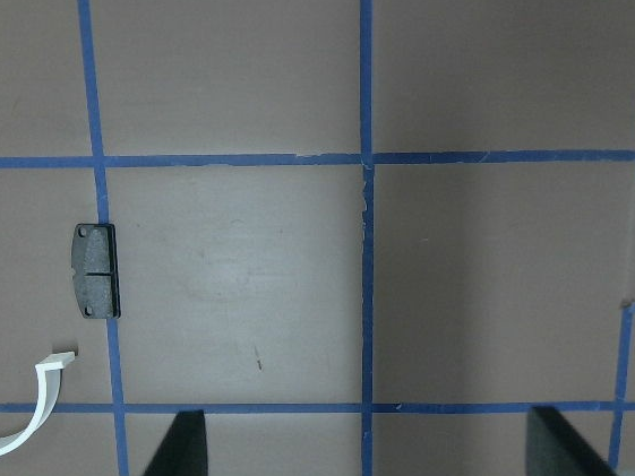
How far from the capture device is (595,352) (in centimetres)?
49.4

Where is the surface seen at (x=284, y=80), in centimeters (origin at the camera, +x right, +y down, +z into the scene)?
(-2.8, -13.2, 44.4)

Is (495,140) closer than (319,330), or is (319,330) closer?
(495,140)

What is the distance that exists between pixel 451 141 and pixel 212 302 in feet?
0.85

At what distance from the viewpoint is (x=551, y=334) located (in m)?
0.49

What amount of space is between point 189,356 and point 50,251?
0.519 feet

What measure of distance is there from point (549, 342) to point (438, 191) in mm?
180

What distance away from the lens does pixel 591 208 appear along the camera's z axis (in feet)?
1.52

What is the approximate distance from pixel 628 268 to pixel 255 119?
1.181 ft

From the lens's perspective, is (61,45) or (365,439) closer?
(61,45)

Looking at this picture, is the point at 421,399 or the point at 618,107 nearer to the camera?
the point at 618,107

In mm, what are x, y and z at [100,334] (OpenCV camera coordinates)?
(-203, 90, 501)

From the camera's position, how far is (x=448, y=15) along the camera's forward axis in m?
0.43

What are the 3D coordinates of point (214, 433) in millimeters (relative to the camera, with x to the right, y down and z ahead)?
(-99, 189, 518)

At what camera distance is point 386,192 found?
46.4 centimetres

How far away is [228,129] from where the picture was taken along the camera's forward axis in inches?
17.92

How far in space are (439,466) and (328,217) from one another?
27.2cm

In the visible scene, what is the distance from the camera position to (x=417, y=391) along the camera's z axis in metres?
0.51

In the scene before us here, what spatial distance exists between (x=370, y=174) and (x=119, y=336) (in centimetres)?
27.7

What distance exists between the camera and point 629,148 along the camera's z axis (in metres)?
0.45

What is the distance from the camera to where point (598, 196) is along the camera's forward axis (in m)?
0.46
